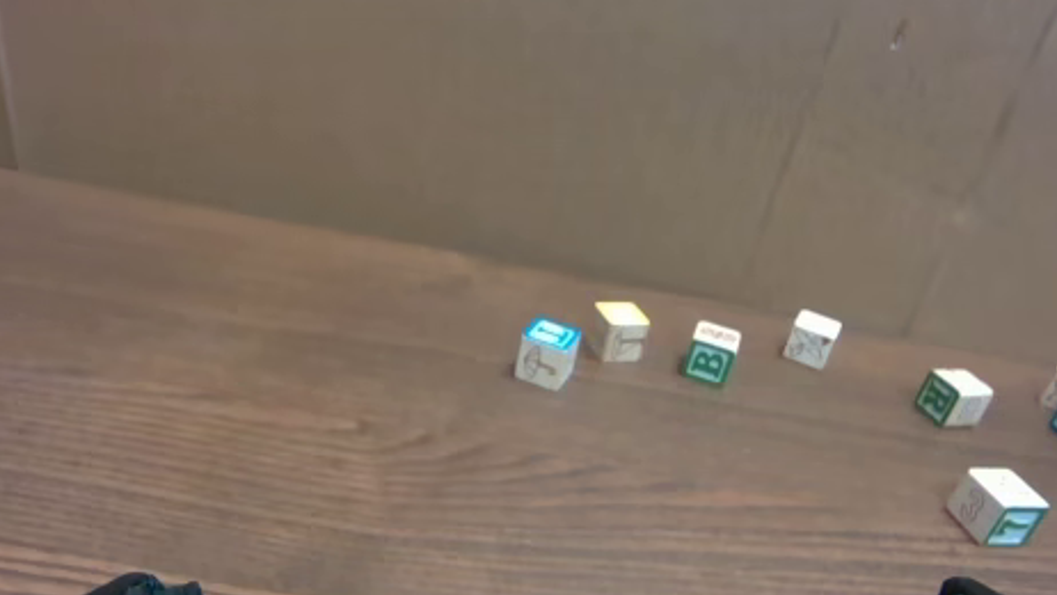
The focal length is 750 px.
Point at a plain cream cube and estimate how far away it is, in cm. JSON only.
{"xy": [817, 330], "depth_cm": 54.2}
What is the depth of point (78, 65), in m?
0.615
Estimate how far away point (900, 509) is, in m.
0.419
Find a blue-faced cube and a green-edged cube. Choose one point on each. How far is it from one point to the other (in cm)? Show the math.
Blue-faced cube: at (996, 504), depth ≈ 39.3 cm
Green-edged cube: at (717, 339), depth ≈ 49.5 cm
Gap across the image ≈ 15.3 cm
Depth gap = 49.5 - 39.3 = 10.2 cm
Distance = sqrt(gap across the image^2 + depth gap^2) = sqrt(15.3^2 + 10.2^2) = 18.4 cm
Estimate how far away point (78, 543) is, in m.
0.301
